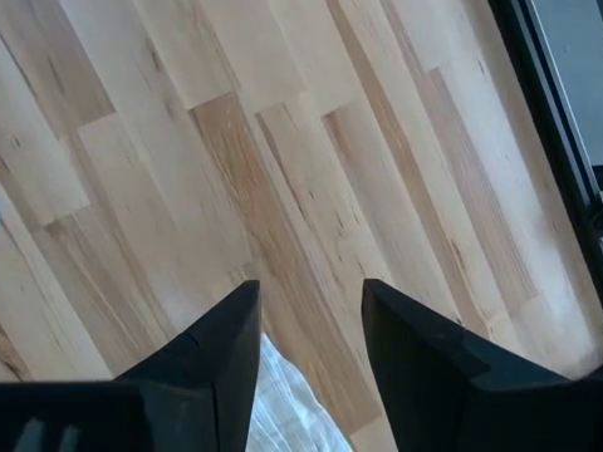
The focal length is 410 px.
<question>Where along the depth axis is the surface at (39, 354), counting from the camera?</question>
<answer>Roughly 26.8 cm</answer>
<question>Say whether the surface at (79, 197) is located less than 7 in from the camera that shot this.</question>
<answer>No</answer>
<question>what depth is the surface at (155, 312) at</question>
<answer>Roughly 29.0 cm</answer>
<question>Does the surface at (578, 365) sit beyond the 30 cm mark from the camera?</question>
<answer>Yes</answer>
